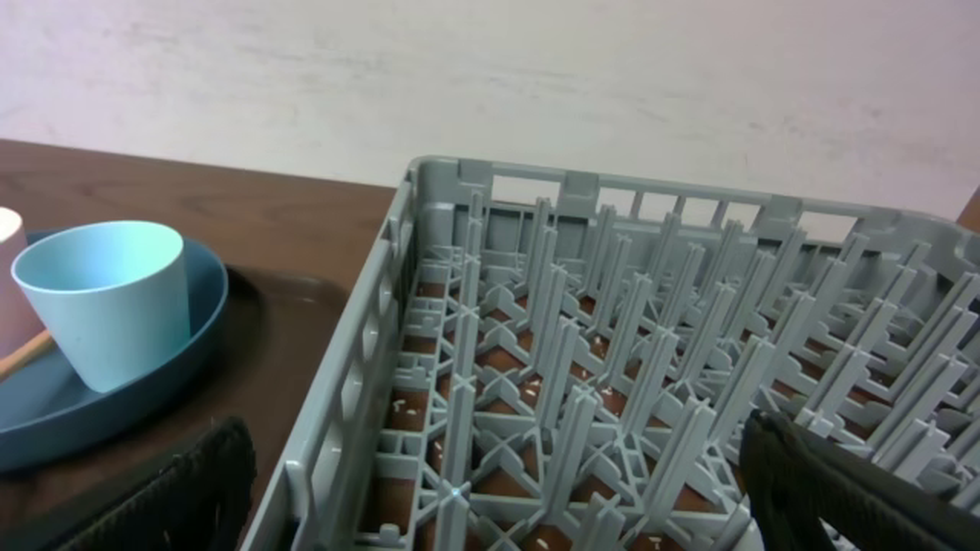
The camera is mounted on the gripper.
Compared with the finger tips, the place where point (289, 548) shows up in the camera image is lower.
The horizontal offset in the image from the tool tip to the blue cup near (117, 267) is 8.7in to the left.
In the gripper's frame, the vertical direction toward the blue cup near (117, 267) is down.
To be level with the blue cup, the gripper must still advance 7.7in.
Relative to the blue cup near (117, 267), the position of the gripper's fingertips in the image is lower.
